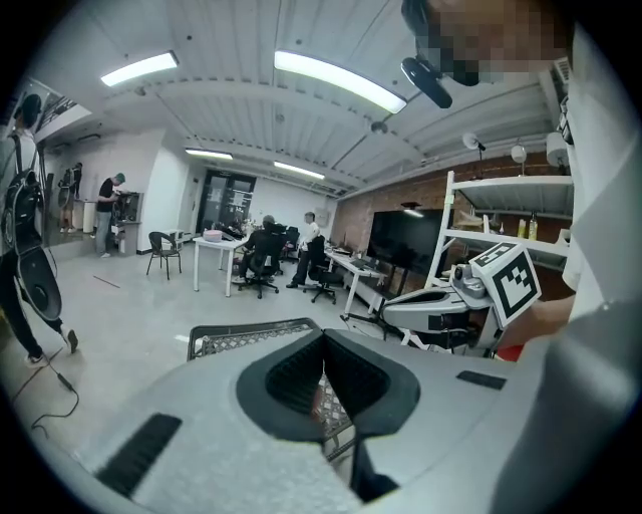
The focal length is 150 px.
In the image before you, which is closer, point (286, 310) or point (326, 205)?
point (286, 310)

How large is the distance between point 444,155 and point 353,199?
2894mm

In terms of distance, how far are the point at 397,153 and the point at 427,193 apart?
95.0 centimetres

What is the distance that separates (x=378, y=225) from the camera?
2.134 meters

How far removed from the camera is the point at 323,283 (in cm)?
279.5

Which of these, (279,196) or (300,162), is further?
(279,196)

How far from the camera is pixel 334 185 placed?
14.266ft

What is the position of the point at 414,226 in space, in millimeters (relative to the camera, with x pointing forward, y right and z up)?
(1562, 1102, 327)

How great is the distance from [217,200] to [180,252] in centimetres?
225.6

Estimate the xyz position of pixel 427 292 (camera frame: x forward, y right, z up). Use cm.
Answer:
(18.7, 15.6, -5.5)

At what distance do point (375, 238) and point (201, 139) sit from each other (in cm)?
451.5

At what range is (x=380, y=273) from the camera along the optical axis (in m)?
2.406

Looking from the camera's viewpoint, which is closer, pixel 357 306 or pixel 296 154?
pixel 357 306

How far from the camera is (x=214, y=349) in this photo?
0.453m

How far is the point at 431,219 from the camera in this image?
135.5 cm

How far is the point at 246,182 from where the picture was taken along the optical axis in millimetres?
4494

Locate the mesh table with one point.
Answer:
[242,335]

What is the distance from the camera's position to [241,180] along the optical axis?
4438 mm
